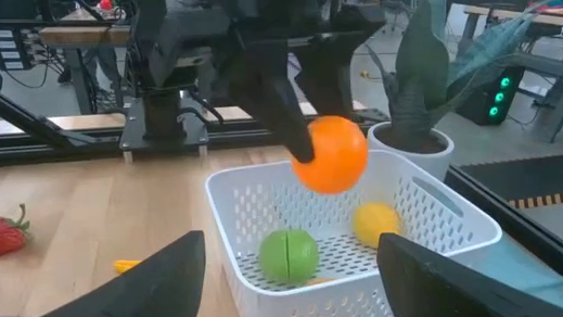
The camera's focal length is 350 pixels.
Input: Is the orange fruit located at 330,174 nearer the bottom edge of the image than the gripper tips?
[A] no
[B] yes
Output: [A]
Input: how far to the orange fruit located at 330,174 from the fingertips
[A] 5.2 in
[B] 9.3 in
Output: [A]
